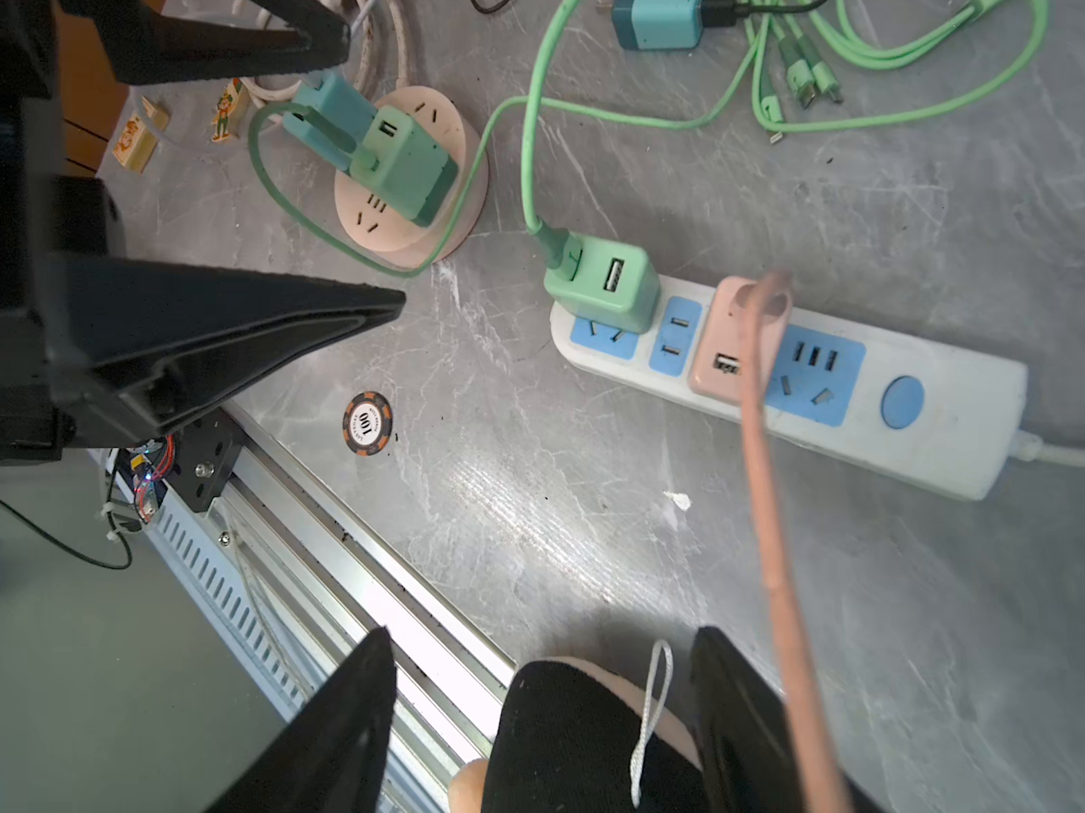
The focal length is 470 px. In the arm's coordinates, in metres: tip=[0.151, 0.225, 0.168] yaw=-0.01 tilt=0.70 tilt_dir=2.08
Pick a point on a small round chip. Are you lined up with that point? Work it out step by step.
Small round chip: at (367, 423)
Going straight down, the gripper lands at: (656, 528)
Gap right in the image ≈ -0.188 m
Gap up in the image ≈ 0.053 m
Image right, in the arm's axes = (cos(yaw), sin(yaw)) = (cos(-0.01), sin(-0.01)) = (1.000, -0.010)
Image up, in the arm's axes = (-sin(yaw), cos(yaw)) = (0.010, 1.000)
Move = gap right · image right + gap up · image up = -0.188 · (1.000, -0.010) + 0.053 · (0.010, 1.000) = (-0.187, 0.055) m
Target = tip + move = (0.151, 0.225) + (-0.187, 0.055) = (-0.036, 0.280) m
Length of the move = √((-0.187)² + 0.055²) = 0.195 m
Lined up (within 0.02 m)? 0.195 ≥ 0.02, so no
